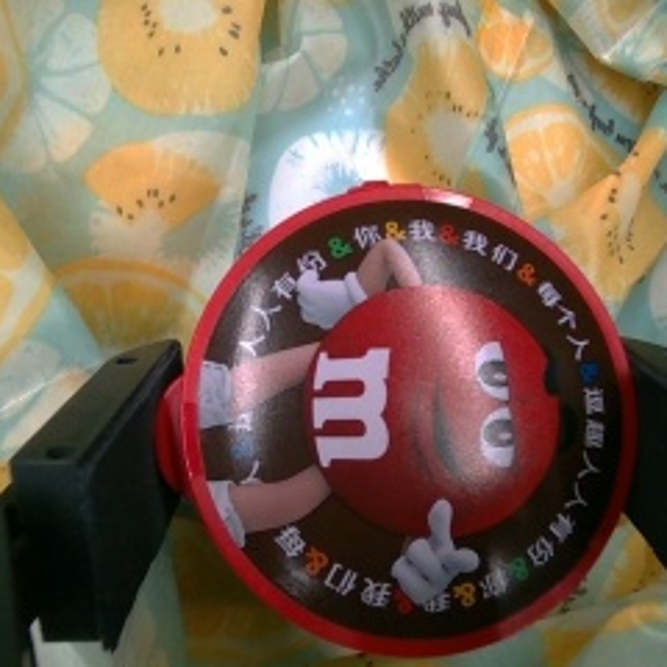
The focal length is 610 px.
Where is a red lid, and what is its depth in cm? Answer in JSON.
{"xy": [409, 418], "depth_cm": 8.0}
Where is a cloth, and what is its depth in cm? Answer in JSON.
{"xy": [48, 151], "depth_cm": 13.6}
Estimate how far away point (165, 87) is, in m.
0.132
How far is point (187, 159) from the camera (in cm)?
13.4
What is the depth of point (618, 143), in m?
0.168
